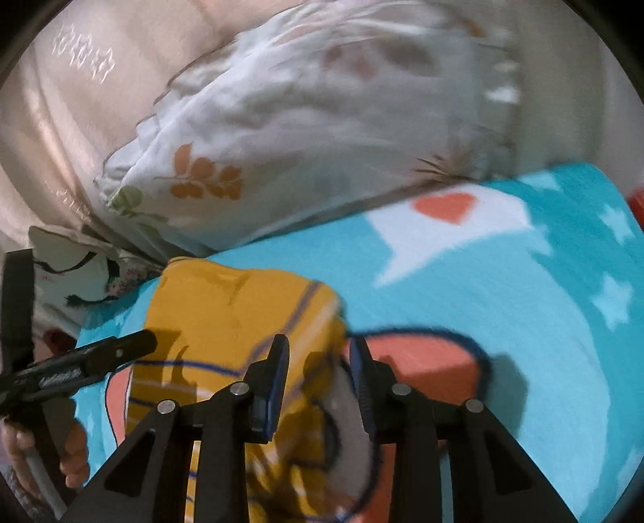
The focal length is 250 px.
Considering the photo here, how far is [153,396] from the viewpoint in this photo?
0.165 meters

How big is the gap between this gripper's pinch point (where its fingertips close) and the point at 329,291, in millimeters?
65

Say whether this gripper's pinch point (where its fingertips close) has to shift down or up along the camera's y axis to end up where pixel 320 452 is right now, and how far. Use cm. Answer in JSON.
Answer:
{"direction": "down", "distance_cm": 7.1}

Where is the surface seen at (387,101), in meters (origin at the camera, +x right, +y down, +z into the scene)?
(0.051, -0.128, 0.144)

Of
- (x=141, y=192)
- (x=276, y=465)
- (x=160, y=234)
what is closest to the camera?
(x=276, y=465)

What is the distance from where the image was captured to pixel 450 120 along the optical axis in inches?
6.10

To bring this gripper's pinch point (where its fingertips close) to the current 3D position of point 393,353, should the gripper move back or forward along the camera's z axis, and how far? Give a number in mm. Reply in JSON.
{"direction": "forward", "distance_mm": 34}

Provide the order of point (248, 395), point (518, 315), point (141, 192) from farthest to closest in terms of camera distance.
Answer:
point (141, 192), point (518, 315), point (248, 395)

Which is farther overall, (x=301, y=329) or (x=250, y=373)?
(x=301, y=329)

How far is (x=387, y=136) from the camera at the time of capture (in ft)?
0.551

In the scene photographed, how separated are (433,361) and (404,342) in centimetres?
2.5

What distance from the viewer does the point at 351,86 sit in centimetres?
13.7

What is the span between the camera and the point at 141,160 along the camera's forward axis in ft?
0.598

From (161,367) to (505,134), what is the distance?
39.4 centimetres

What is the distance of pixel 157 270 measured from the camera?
1.405ft

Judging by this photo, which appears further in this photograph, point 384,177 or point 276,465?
point 384,177

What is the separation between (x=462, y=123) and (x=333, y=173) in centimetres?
12.9

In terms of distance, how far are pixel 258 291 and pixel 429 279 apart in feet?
0.449

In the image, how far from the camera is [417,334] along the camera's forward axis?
161 mm

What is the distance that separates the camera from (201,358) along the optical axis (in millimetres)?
164

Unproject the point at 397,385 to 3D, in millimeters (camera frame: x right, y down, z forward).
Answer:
(28, 38, 78)

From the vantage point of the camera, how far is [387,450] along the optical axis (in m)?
0.129

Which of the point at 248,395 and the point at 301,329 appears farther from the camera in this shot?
the point at 301,329

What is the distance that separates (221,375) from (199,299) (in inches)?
3.93

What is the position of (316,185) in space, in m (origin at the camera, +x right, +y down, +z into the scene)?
(-0.001, -0.082, 0.213)

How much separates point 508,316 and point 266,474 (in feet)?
0.603

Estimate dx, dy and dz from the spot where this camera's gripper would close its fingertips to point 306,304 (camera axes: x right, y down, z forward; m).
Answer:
(-0.009, -0.015, 0.052)
